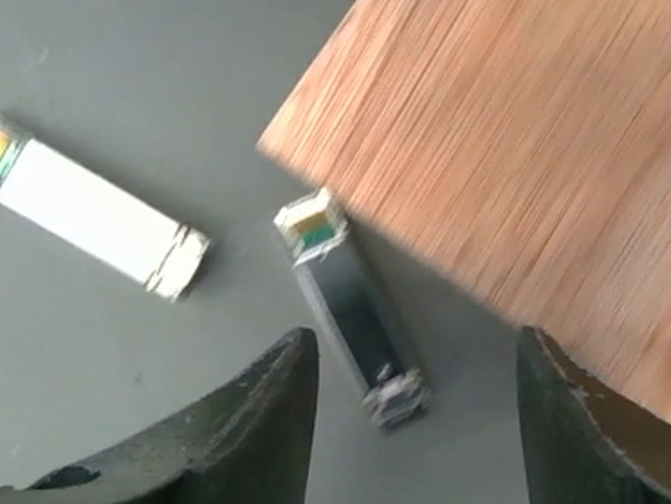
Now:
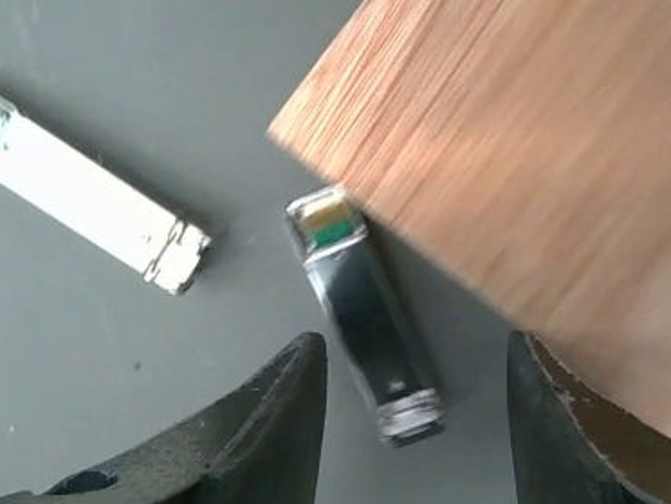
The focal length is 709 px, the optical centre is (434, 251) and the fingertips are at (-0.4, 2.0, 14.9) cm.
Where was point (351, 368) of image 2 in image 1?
[340, 362]
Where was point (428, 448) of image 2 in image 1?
[416, 434]
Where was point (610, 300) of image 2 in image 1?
[567, 277]
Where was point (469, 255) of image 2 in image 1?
[442, 243]
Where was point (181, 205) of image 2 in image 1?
[180, 217]
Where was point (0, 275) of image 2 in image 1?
[7, 297]
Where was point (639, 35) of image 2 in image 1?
[569, 46]
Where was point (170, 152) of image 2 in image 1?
[168, 174]
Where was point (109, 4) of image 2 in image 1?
[111, 45]
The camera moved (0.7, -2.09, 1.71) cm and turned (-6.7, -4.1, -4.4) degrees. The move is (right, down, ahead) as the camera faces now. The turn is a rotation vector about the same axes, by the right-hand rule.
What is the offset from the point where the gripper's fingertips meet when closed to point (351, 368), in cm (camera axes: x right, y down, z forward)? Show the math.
In image 1: (340, 362)
Lens distortion: small
With the camera's turn undone = (340, 362) rotated by (6.7, 4.1, 4.4) degrees = (387, 272)
Disparity in y = 272 - 368 = -96 px
Pixels from centre = 272 - 251 = 21 px
Depth = (focal length · move down - pixels from centre · move ahead) / disparity = (709 · (-2.09) - 21 · 1.71) / (-96) = (-1481.81 - 35.91) / (-96) = -1517.72 / (-96) = 15.8 cm
Right of the camera = (x - centre x) · depth / focal length = (351 - 434) · 15.8 / 709 = -1.8 cm
Down from the camera = (y - centre y) · depth / focal length = (368 - 251) · 15.8 / 709 = 2.6 cm
From the fingertips = (right, down, depth) - fingertips = (-1.8, 2.6, 15.8) - (-0.4, 2.0, 14.9) = (-1.4, 0.6, 0.9) cm
Is that point where the fingertips would close? maybe
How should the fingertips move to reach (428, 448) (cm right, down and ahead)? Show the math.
In image 1: (416, 434)
Lens distortion: small
With the camera's turn undone = (416, 434) rotated by (6.7, 4.1, 4.4) degrees = (456, 348)
Disparity in y = 348 - 448 = -100 px
Pixels from centre = 348 - 251 = 97 px
Depth = (focal length · move down - pixels from centre · move ahead) / disparity = (709 · (-2.09) - 97 · 1.71) / (-100) = (-1481.81 - 165.87) / (-100) = -1647.68 / (-100) = 16.5 cm
Right of the camera = (x - centre x) · depth / focal length = (428 - 434) · 16.5 / 709 = -0.1 cm
Down from the camera = (y - centre y) · depth / focal length = (448 - 251) · 16.5 / 709 = 4.6 cm
From the fingertips = (right, down, depth) - fingertips = (-0.1, 4.6, 16.5) - (-0.4, 2.0, 14.9) = (0.3, 2.6, 1.6) cm
Is that point where the fingertips would close? no
